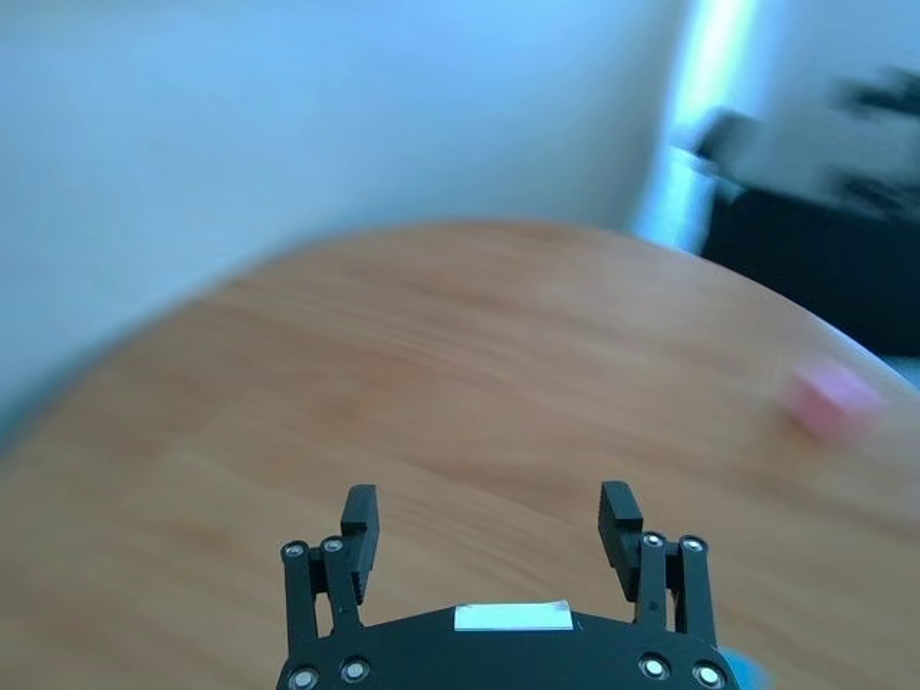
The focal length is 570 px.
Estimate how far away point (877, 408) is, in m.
0.363
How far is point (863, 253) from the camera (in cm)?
106.8
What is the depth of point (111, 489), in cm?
33.1
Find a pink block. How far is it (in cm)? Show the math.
Location: (831, 401)
Edge pixels: (802, 426), (854, 374)
Apparent size = sqrt((854 - 802)**2 + (426 - 374)**2) = 74 px
True size ~ 4.4 cm
Distance = focal length * true size / apparent size = 570 * 4.4 / 74 = 33.9 cm
